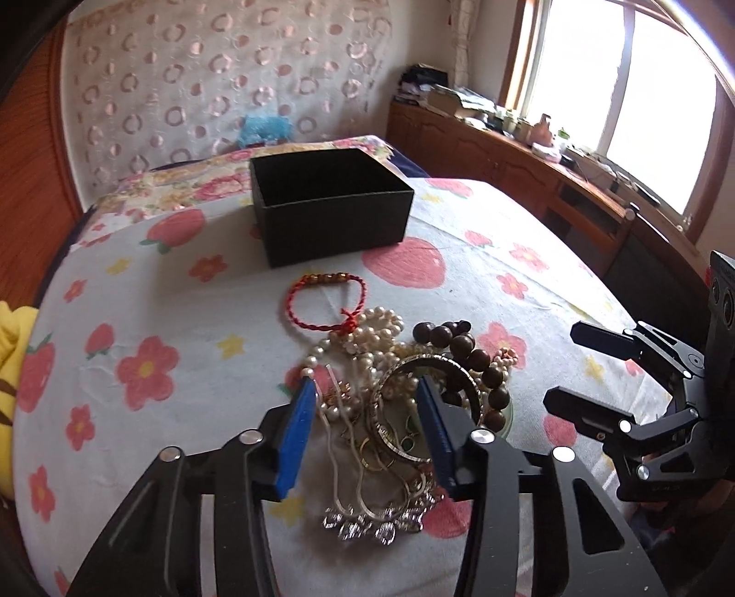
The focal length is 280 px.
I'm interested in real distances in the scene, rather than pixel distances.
The distance from the point at <238, 99> to the point at <527, 283> is 2065 millimetres.
The camera depth at the point at <472, 297> is 229 millimetres.
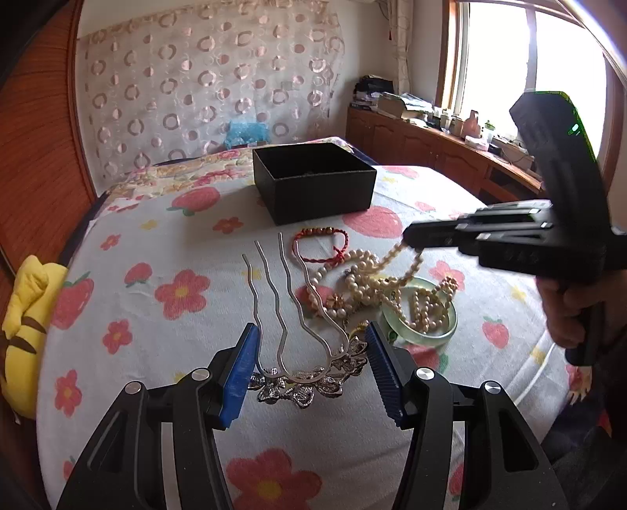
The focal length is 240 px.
The distance from the point at <345, 138> to the point at <193, 352> is 2475 millimetres.
The camera depth at the point at <325, 196> is 264 millimetres.
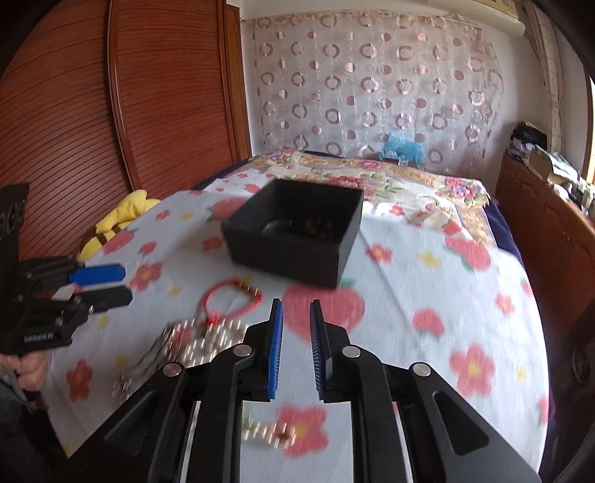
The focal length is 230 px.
The distance from the point at <340, 140> to the point at <305, 429> is 2144 millimetres.
The camera depth at the point at <340, 140> is 1902 millimetres.
